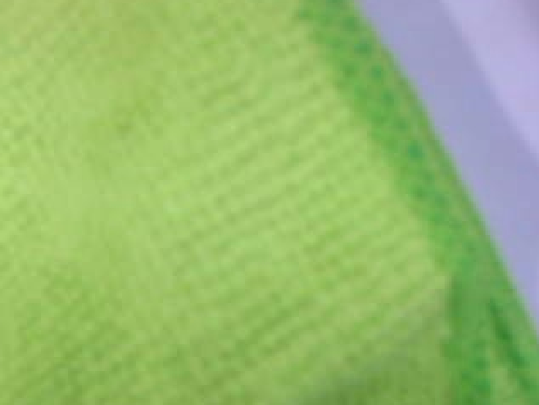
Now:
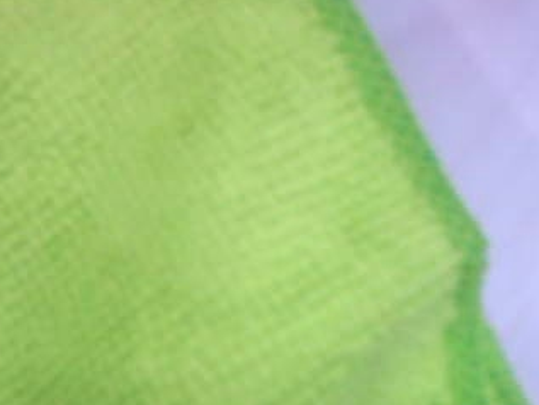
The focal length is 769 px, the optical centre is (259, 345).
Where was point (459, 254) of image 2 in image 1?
moved
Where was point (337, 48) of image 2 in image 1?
moved
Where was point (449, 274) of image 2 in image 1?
moved
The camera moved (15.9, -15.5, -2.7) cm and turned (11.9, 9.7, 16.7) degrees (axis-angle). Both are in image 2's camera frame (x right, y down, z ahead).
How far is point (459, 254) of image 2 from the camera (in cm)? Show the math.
In image 1: it moved, so can't triangulate
Depth by eye ≈ 9.1 cm
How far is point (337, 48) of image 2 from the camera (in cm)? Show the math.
In image 1: it moved, so can't triangulate
Depth by eye ≈ 9.0 cm
